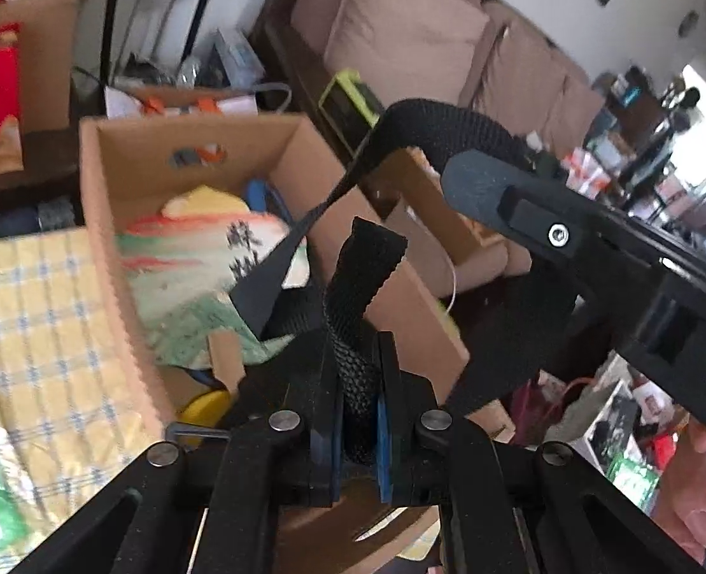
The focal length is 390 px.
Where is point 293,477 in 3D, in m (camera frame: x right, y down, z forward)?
(-0.012, 0.038, 0.071)

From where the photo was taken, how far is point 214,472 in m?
0.072

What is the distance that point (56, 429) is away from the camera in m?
0.232

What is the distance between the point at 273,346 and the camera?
342 millimetres

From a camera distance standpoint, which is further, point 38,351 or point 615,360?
point 615,360

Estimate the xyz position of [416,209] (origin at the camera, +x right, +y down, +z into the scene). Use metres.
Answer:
(0.152, -0.184, 0.927)

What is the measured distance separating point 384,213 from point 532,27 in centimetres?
128.4

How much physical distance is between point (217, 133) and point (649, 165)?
12.261ft

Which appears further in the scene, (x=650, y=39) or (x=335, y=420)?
(x=650, y=39)

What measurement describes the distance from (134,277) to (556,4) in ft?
6.448

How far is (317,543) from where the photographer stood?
0.888ft

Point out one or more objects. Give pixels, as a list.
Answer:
- black webbing strap (361, 292)
- open cardboard box (107, 190)

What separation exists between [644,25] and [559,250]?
303.2cm

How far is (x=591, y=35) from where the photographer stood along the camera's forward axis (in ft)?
5.246

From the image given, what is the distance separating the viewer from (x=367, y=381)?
97 mm

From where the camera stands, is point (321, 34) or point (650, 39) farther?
point (650, 39)

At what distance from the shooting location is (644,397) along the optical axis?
0.868 meters

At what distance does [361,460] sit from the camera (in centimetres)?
9.7
